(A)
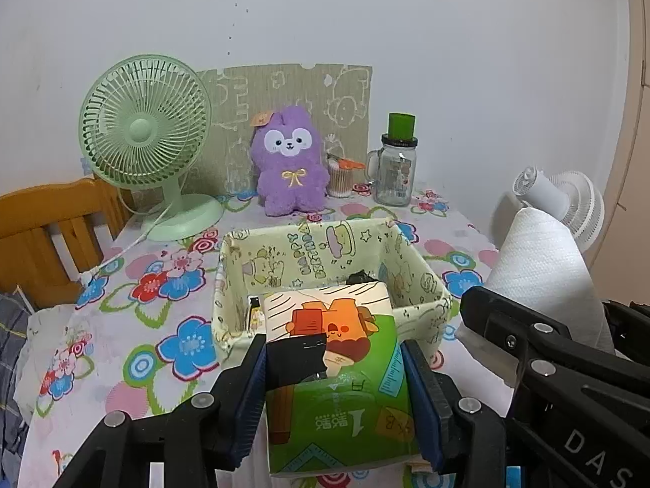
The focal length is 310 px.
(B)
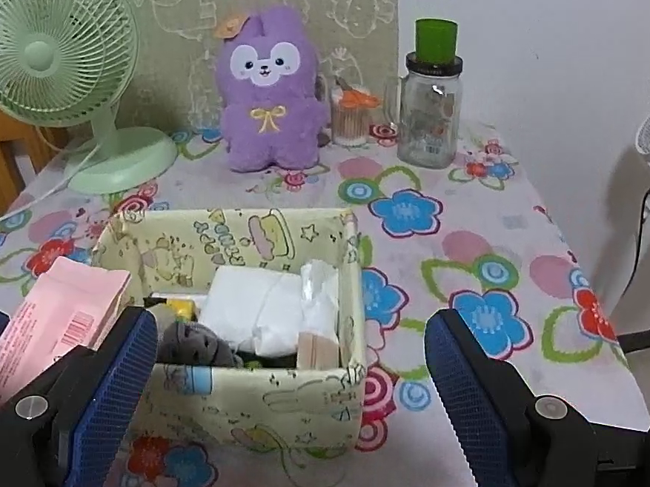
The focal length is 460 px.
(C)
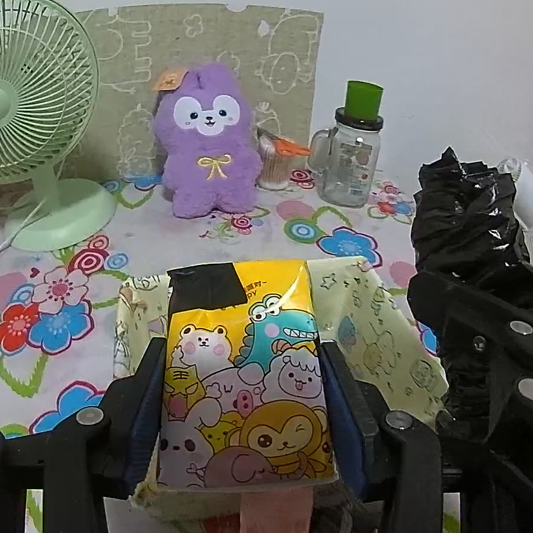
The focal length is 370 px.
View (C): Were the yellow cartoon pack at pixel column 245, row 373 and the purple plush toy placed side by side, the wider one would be the purple plush toy.
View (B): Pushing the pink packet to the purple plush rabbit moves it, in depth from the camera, farther
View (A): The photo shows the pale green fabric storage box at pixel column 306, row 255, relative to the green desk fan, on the right.
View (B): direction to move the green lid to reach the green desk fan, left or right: left
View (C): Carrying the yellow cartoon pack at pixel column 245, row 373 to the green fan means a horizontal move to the left in the frame.
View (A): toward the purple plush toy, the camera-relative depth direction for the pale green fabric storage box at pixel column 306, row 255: farther
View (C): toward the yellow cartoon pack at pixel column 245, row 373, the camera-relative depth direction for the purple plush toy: closer
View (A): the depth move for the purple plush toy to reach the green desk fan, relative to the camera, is closer
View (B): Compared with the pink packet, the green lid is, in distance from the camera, farther.
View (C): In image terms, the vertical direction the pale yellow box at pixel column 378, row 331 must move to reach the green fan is up.
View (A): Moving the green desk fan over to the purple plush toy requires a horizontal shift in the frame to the right.
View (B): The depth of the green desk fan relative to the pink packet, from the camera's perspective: farther.
